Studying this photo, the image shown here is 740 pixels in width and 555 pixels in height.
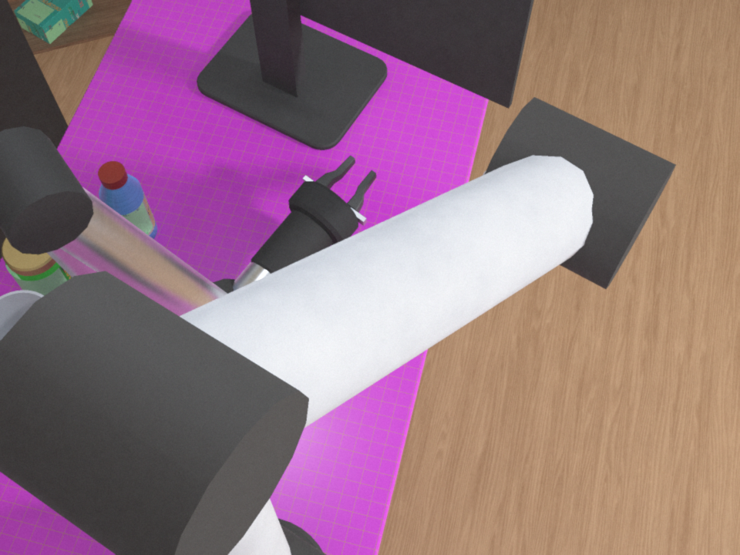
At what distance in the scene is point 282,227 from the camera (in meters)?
1.01

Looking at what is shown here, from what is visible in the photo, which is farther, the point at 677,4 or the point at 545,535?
the point at 677,4

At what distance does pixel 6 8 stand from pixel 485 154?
1139 mm

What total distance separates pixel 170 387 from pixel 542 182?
33.8 centimetres

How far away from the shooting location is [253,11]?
3.615 feet

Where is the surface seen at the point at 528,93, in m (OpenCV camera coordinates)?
(0.402, -0.467, 2.306)

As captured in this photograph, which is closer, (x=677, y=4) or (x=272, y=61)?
(x=272, y=61)

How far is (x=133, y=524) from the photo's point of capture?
39.0 cm

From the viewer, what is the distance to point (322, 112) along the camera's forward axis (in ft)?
3.91

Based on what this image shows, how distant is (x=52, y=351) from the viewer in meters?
0.41

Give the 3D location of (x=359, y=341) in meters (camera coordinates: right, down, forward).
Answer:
(-0.006, 0.034, 0.493)

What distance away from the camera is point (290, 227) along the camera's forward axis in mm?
1009

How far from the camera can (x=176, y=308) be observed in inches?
35.41

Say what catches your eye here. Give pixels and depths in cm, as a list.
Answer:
- monitor (354,75): 122.2 cm

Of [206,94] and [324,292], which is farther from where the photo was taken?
[206,94]

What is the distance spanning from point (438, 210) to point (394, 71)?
2.293 feet

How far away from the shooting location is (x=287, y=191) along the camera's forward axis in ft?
3.77

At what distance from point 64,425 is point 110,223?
0.43 m
